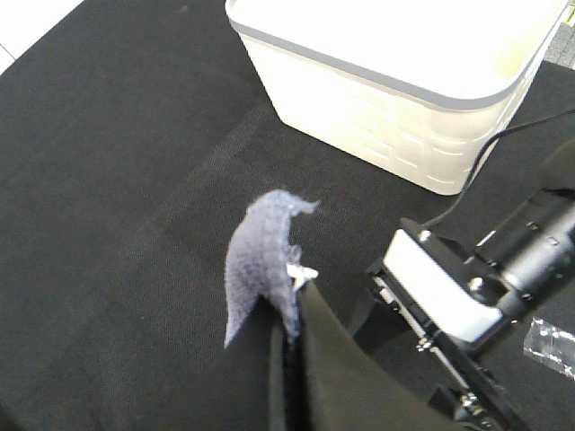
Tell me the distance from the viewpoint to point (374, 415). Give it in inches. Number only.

2.4

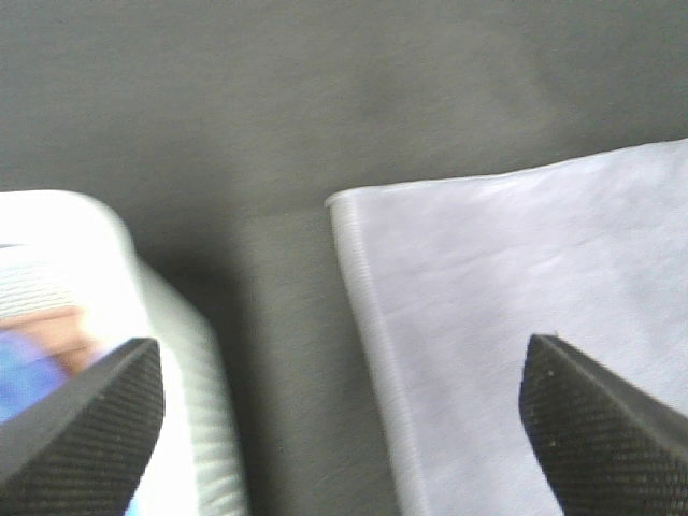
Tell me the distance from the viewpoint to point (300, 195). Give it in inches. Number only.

18.5

